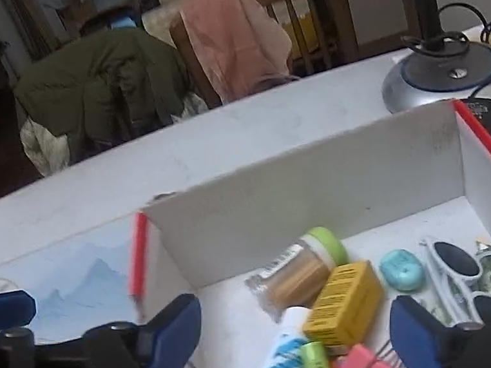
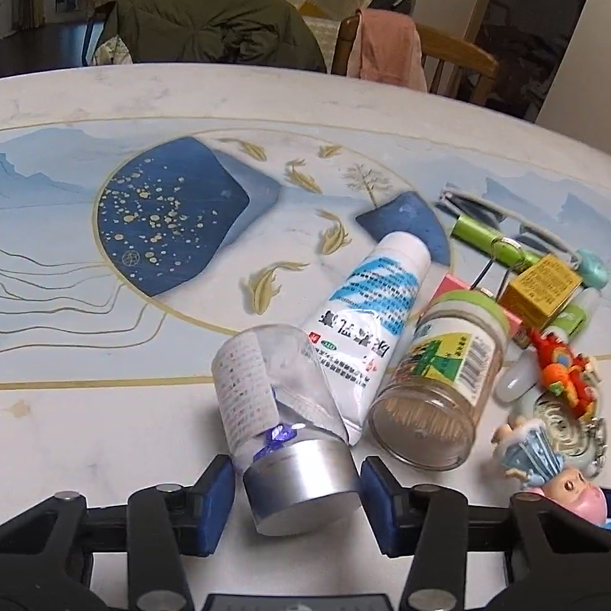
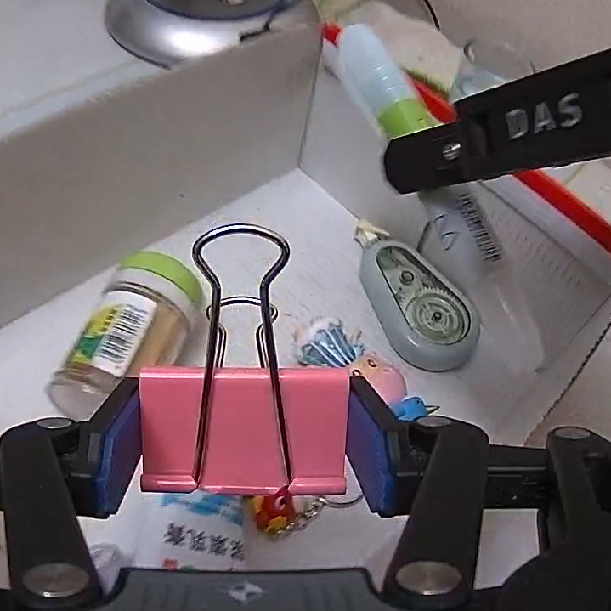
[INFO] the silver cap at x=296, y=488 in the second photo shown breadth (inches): 1.3
